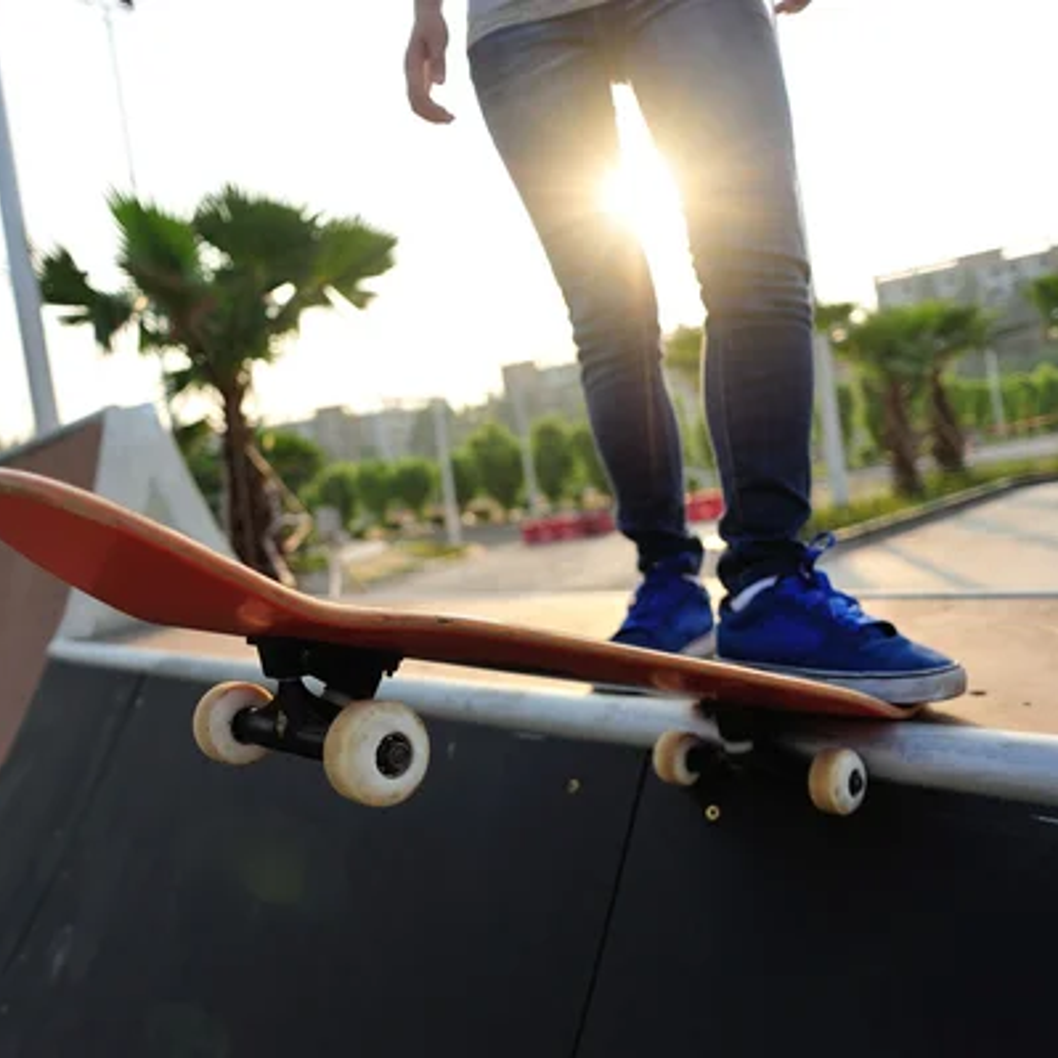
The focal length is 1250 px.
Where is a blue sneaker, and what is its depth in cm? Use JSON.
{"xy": [831, 640], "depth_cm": 116.0}
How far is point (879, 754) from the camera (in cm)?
98.3
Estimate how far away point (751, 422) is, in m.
1.272
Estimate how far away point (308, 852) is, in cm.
138.5
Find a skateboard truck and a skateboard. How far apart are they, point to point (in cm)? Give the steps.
Skateboard truck: at (322, 719), depth ≈ 95.1 cm
Skateboard: at (367, 650), depth ≈ 95.4 cm
Gap in the image plane ≈ 6.2 cm
Depth gap = 95.4 − 95.1 = 0.3 cm
Distance = √(gap in the image plane² + depth gap²) = √(6.2² + 0.3²) = 6.2 cm
